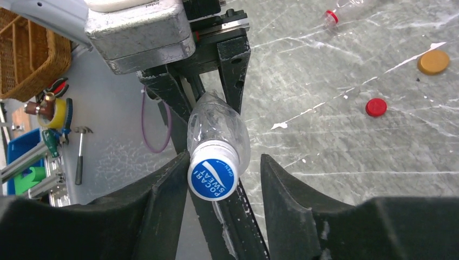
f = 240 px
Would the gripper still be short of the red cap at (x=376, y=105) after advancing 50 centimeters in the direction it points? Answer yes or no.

no

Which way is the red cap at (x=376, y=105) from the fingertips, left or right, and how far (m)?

Best guess: 0.255 meters right.

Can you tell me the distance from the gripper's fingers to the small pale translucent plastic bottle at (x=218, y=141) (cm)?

I estimate 1.4 centimeters.

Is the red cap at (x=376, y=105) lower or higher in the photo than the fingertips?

In the photo, the red cap at (x=376, y=105) appears higher than the fingertips.

